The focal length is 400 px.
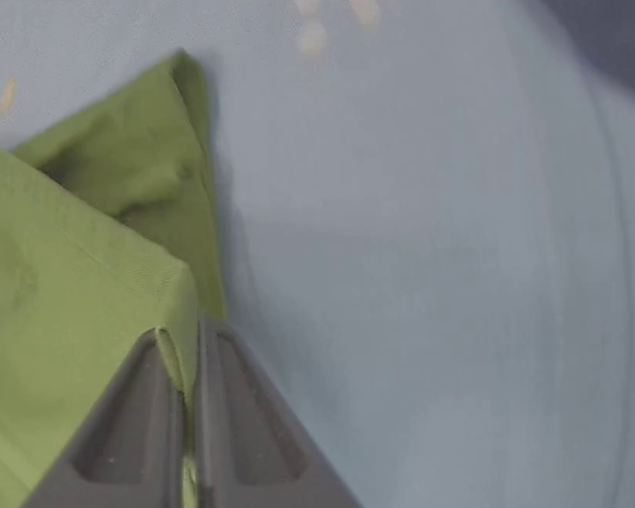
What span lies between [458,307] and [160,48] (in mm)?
154

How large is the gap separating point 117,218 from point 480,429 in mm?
130

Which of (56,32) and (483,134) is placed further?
(56,32)

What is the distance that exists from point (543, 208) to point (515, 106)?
2.4 cm

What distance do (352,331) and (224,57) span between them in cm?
10.4

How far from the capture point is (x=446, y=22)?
0.10m

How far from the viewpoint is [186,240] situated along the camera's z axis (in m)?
0.13

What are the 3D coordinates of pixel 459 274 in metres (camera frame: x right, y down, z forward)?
(0.034, 0.006, 0.101)

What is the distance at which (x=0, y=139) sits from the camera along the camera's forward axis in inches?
9.37

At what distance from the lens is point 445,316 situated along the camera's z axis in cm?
10.2

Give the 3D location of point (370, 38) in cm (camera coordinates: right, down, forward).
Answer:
(1.9, -6.1, 11.1)

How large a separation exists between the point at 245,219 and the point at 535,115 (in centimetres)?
8.6

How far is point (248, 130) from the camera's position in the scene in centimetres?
13.0

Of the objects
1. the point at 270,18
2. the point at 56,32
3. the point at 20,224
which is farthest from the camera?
the point at 56,32

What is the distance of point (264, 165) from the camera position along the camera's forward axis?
0.13 m

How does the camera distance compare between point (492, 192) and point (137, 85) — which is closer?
point (492, 192)

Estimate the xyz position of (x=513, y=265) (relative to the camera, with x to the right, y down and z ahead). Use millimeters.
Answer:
(45, 4, 96)

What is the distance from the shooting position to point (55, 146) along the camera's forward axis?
147 millimetres

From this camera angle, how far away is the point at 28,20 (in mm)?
245

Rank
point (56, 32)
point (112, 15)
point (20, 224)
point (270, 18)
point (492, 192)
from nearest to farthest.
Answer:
point (492, 192) → point (270, 18) → point (20, 224) → point (112, 15) → point (56, 32)

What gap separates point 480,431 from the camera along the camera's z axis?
98 mm

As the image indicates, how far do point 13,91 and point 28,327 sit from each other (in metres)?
0.21

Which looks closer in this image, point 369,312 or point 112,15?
point 369,312
